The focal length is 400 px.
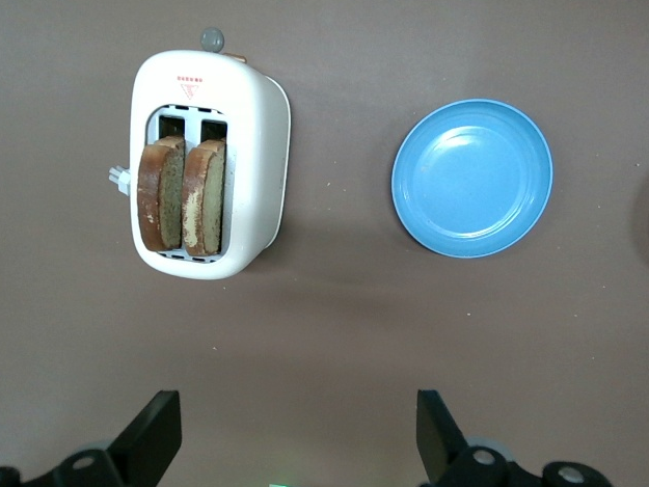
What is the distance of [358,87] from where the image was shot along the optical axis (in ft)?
1.672

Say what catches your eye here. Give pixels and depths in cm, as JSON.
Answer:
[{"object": "toaster", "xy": [258, 164], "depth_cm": 39.3}]

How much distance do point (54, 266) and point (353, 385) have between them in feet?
1.594

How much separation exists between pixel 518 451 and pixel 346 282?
381mm

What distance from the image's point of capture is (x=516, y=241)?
1.772ft

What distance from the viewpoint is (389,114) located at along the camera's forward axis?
514 mm

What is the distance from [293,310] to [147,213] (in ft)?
0.958

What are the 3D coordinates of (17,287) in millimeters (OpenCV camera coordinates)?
(-473, 67, 614)

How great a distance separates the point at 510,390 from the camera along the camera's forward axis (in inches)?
23.29

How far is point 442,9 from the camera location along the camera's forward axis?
0.481 m

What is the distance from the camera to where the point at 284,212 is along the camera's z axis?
1.821 feet

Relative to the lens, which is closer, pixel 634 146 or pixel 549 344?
pixel 634 146

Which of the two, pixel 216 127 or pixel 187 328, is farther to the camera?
pixel 187 328

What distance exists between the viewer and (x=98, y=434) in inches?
26.36

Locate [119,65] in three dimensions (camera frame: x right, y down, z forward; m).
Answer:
(-0.268, -0.233, 0.525)

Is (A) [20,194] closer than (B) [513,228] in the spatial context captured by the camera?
No

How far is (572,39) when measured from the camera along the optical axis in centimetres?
47.8

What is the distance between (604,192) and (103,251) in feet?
2.288
